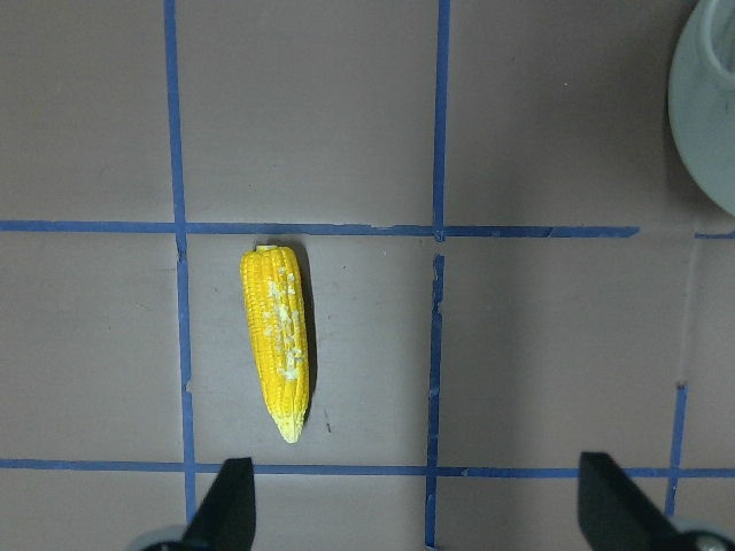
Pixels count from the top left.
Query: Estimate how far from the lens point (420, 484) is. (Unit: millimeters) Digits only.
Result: 530
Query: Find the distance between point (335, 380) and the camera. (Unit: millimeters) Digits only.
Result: 515
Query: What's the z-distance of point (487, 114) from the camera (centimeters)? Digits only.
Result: 47.4
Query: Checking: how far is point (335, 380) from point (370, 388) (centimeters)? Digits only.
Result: 3.4
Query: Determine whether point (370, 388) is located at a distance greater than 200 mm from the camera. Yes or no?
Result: Yes.
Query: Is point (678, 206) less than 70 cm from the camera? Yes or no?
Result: Yes.
